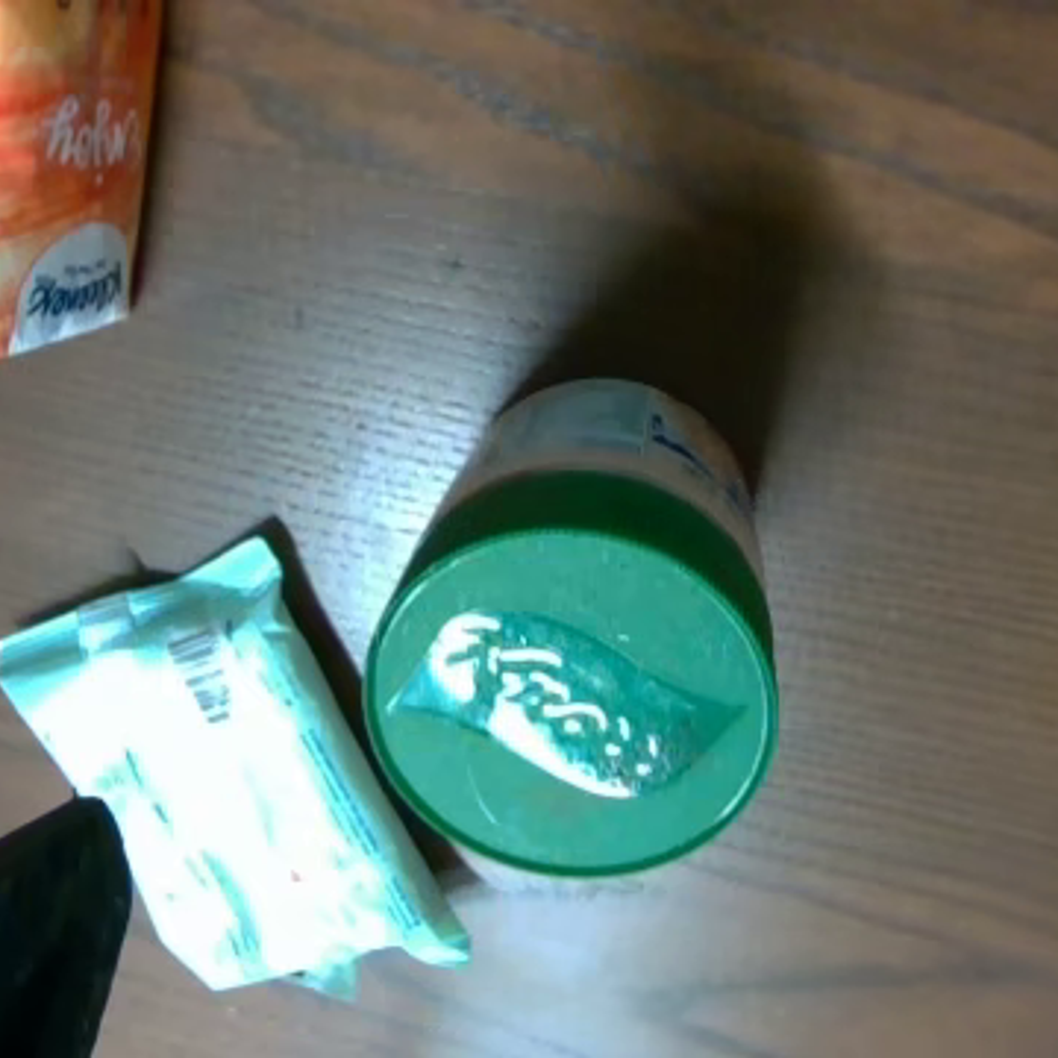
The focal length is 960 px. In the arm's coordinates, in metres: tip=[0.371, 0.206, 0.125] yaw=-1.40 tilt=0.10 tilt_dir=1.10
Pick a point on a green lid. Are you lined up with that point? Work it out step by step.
Green lid: pixel (574, 700)
Where the gripper would land: (618, 627)
Gap right in the picture ≈ -0.006 m
Gap up in the picture ≈ -0.012 m
Picture right, in the arm's axes = (cos(yaw), sin(yaw)) = (cos(-1.40), sin(-1.40)) = (0.170, -0.985)
Picture up, in the arm's axes = (-sin(yaw), cos(yaw)) = (0.985, 0.170)
Move = gap right × picture right + gap up × picture up = -0.006 × (0.170, -0.985) + (-0.012) × (0.985, 0.170) = (-0.013, 0.004) m
Target = tip + move = (0.371, 0.206) + (-0.013, 0.004) = (0.358, 0.210) m
Distance to move = √((-0.013)² + 0.004²) = 0.014 m
Lined up (within 0.02 m)? 0.014 < 0.02, so yes
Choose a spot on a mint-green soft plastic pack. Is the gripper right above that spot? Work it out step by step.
Mint-green soft plastic pack: pixel (163, 686)
Where the gripper would land: (618, 627)
Gap right in the picture ≈ -0.116 m
Gap up in the picture ≈ -0.056 m
Picture right, in the arm's axes = (cos(yaw), sin(yaw)) = (cos(-1.40), sin(-1.40)) = (0.170, -0.985)
Picture up, in the arm's axes = (-sin(yaw), cos(yaw)) = (0.985, 0.170)
Move = gap right × picture right + gap up × picture up = -0.116 × (0.170, -0.985) + (-0.056) × (0.985, 0.170) = (-0.075, 0.105) m
Target = tip + move = (0.371, 0.206) + (-0.075, 0.105) = (0.296, 0.311) m
Distance to move = √((-0.075)² + 0.105²) = 0.129 m
Lined up (within 0.02 m)? 0.129 ≥ 0.02, so no
